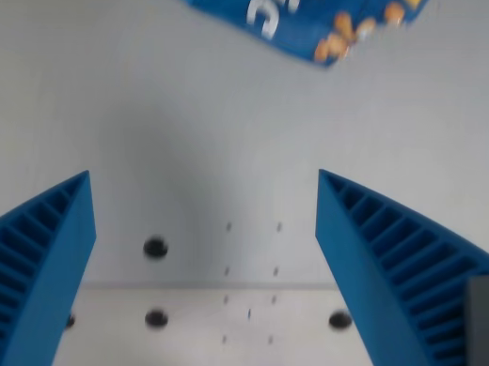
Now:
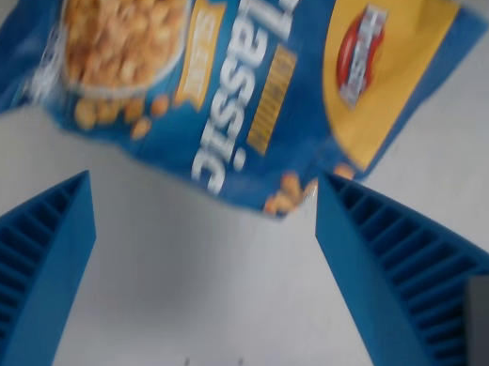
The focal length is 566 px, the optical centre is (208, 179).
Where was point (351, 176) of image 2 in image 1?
[401, 15]
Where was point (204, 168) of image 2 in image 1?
[259, 13]
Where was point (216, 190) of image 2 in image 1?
[270, 35]
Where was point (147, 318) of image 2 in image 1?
[193, 178]
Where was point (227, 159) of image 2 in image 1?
[281, 2]
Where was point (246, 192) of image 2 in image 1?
[299, 36]
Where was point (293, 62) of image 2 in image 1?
out of view
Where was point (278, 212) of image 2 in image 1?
[329, 57]
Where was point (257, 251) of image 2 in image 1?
[301, 109]
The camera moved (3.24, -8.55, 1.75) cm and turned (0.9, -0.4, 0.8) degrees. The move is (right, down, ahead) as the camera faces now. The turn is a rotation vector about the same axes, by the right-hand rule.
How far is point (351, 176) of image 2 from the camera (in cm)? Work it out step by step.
In image 1: (401, 15)
Lens distortion: small
Without the rotation = (401, 15) rotated by (-0.9, 0.4, -0.8) degrees = (402, 22)
Parallax in y = 22 − 176 = -154 px
Pixels from centre = 22 − 179 = -157 px
Depth = (focal length × move down − pixels from centre × move ahead) ÷ parallax = (566 × (-8.55) − (-157) × 1.75) ÷ (-154) = (-4839.3 − (-274.75)) ÷ (-154) = -4564.55 ÷ (-154) = 29.6 cm
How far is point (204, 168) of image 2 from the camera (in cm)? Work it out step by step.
In image 1: (259, 13)
Lens distortion: small
Without the rotation = (259, 13) rotated by (-0.9, 0.4, -0.8) degrees = (260, 22)
Parallax in y = 22 − 168 = -146 px
Pixels from centre = 22 − 179 = -157 px
Depth = (focal length × move down − pixels from centre × move ahead) ÷ parallax = (566 × (-8.55) − (-157) × 1.75) ÷ (-146) = (-4839.3 − (-274.75)) ÷ (-146) = -4564.55 ÷ (-146) = 31.3 cm
